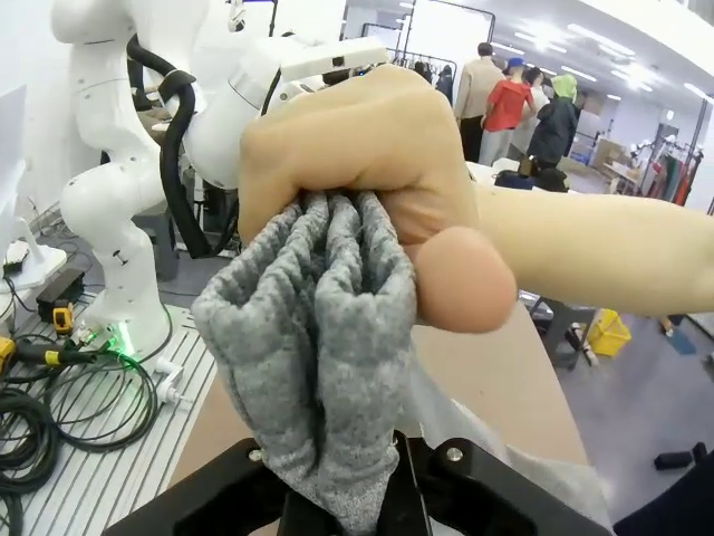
checking depth order, point column 555, row 145 or point column 632, row 345 nearer the camera? Going with point column 632, row 345.
Please determine whether point column 51, row 323 is closer to the camera than point column 293, row 414. Write 1 for yes and 0 for no. 0
Depth check: which is nearer the camera, point column 425, row 19 or point column 39, row 257? Point column 39, row 257 sits closer.
Camera distance of point column 450, row 96 (cm)? About 382 centimetres from the camera.
Distance, point column 51, row 323 to point column 293, row 414 (cm)? It comes to 97 centimetres.
Roughly how far is point column 450, row 96 from point column 555, row 145 in the actual scene (cm)? Straight line: 118 centimetres.
Length of the straight line joining point column 425, row 19 and point column 39, row 257 (cm)? Approximately 431 centimetres.
